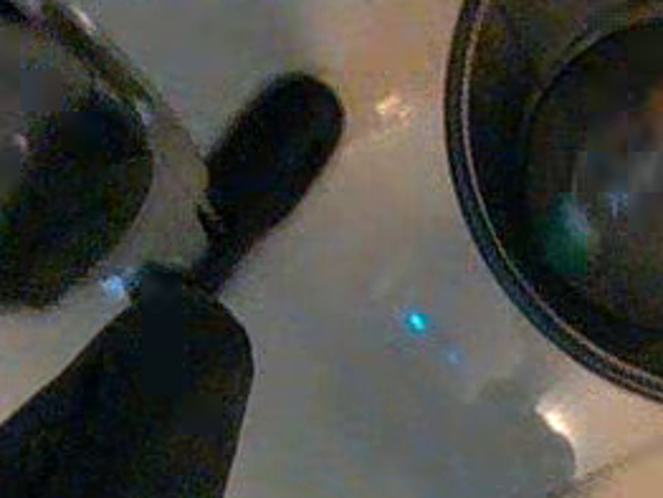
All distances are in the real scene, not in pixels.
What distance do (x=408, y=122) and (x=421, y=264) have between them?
0.092 meters

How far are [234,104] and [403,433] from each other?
0.243 metres

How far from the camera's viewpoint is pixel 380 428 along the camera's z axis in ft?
2.213

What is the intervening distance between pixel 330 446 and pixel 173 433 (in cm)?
61.1

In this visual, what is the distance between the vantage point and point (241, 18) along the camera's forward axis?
695mm

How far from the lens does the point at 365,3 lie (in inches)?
26.56

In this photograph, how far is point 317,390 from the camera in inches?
26.98

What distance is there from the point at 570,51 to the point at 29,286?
0.361m

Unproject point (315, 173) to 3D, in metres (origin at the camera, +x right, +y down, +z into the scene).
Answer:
(-0.010, -0.048, 0.681)

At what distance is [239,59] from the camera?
697 millimetres

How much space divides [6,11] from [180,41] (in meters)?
0.379

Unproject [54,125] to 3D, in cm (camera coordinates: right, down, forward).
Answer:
(-8.5, -3.8, 34.1)

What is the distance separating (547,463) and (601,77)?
9.75 inches

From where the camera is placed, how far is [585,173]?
564 millimetres

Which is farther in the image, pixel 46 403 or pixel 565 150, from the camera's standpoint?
pixel 565 150

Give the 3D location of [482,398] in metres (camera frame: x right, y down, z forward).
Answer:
(0.096, 0.097, 0.659)

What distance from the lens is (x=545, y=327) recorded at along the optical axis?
0.419 metres

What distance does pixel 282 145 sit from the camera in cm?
67.5

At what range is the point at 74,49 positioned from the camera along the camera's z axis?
1.186 feet
